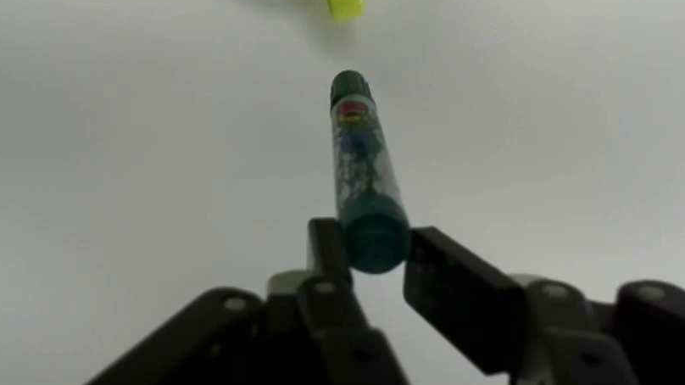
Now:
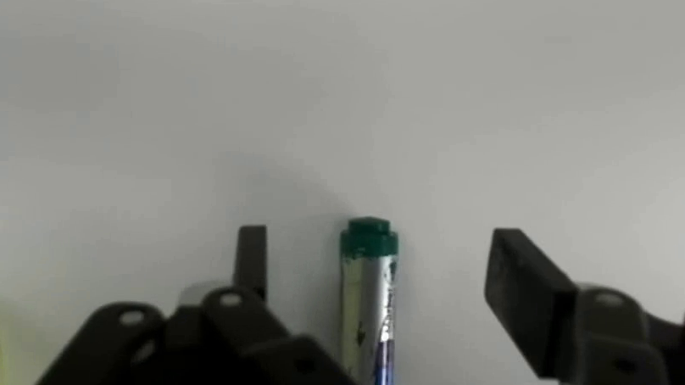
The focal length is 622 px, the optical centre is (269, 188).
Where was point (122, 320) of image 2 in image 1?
on the gripper
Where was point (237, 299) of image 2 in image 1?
on the gripper
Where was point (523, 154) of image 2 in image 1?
out of view
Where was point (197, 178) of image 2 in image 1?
out of view
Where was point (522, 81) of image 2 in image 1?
out of view
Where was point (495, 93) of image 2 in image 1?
out of view
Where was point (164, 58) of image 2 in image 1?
out of view
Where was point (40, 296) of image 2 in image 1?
out of view
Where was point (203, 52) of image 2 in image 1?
out of view
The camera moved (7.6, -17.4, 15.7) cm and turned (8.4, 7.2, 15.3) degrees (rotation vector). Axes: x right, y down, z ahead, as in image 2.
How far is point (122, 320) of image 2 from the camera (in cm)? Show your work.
In image 1: it moves with the camera, so can't triangulate
Estimated depth ≈ 11.4 cm
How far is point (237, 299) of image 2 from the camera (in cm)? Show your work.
In image 1: it moves with the camera, so can't triangulate
Estimated depth ≈ 12.3 cm
